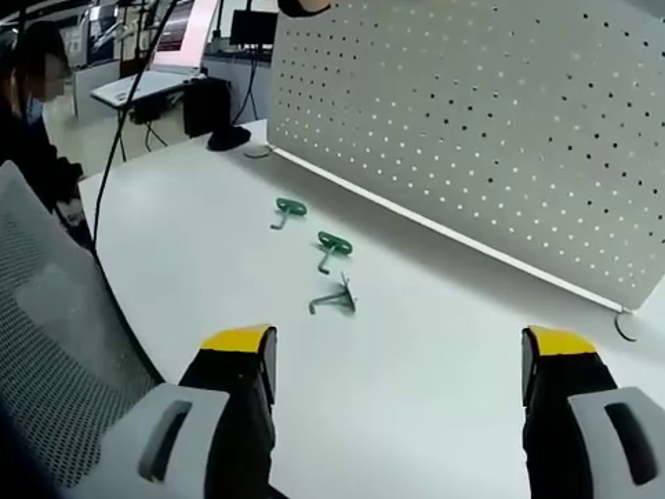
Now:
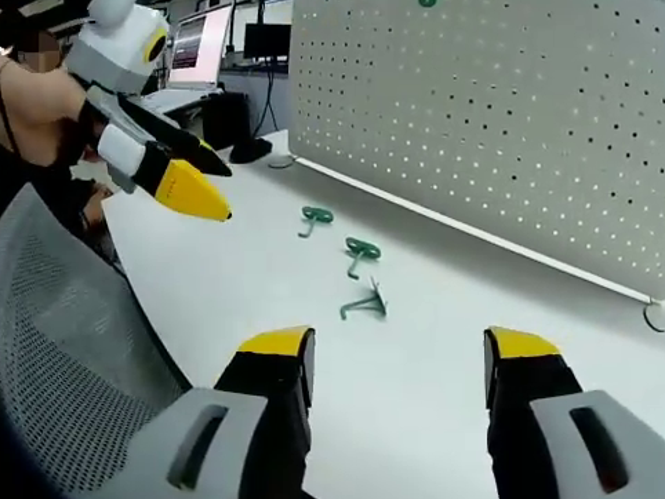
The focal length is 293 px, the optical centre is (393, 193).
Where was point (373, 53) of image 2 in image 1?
[357, 47]
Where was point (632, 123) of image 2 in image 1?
[613, 134]
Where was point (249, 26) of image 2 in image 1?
[237, 13]
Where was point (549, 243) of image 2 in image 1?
[522, 247]
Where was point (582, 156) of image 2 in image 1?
[560, 163]
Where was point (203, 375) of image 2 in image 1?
[172, 364]
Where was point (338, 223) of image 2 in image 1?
[311, 217]
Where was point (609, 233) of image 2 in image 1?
[582, 241]
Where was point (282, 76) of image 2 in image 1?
[265, 65]
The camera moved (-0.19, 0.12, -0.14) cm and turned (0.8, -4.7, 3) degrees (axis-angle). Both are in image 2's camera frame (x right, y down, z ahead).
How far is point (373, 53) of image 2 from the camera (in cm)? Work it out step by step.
Same point in image 1: (357, 47)
Lens distortion: too large to triangulate
Depth: about 38.5 cm
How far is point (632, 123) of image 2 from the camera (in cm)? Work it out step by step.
Same point in image 1: (613, 134)
Lens distortion: too large to triangulate
Depth: about 23.8 cm
